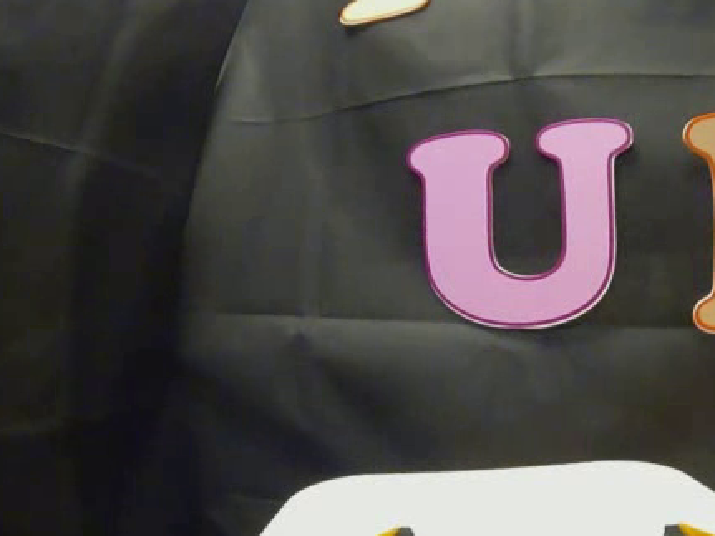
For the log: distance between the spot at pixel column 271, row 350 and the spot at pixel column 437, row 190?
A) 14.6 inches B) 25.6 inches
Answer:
A
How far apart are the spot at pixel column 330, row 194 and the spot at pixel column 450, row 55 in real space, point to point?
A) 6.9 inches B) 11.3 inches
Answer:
B
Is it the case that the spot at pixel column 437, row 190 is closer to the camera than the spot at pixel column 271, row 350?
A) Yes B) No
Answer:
A
